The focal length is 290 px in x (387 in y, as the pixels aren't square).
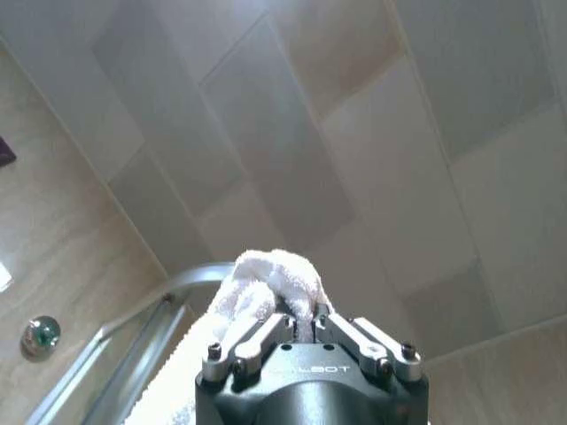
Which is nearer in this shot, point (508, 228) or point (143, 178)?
point (508, 228)

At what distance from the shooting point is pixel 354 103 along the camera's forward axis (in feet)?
2.734

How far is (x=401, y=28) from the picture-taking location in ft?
2.448

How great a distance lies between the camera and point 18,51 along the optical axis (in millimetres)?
1063

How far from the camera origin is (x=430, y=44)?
0.746m

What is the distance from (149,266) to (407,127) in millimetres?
1074

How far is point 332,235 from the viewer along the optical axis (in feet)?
3.278

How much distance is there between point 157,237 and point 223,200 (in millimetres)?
359

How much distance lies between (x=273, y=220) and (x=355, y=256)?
0.305m

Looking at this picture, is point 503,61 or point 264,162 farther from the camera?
point 264,162

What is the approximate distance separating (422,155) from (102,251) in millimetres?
1169

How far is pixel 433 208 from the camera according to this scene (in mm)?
893

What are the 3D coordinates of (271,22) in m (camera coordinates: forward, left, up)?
(0.810, 0.043, 0.411)

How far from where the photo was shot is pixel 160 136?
104.0cm

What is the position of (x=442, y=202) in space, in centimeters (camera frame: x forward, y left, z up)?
(88.0, -47.9, 3.3)

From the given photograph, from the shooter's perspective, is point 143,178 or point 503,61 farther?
point 143,178

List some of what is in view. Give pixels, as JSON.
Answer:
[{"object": "towel", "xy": [270, 277]}]

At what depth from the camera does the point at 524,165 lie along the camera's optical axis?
2.626 ft
